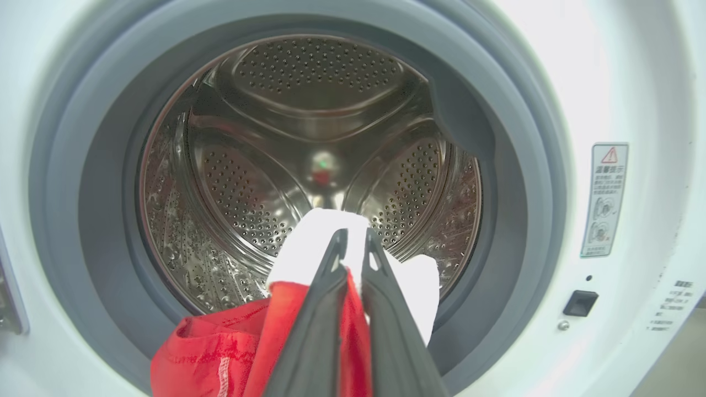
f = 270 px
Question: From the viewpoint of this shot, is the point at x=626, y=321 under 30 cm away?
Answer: yep

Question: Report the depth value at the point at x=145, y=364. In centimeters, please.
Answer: The depth is 18.9 cm.

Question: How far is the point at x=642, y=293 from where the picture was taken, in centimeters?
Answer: Maybe 17.2 cm.

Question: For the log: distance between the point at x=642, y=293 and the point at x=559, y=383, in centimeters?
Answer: roughly 8.8 cm

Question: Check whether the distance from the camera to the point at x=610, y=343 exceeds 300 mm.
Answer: nope

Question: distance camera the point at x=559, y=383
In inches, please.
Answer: 7.5 in from the camera.

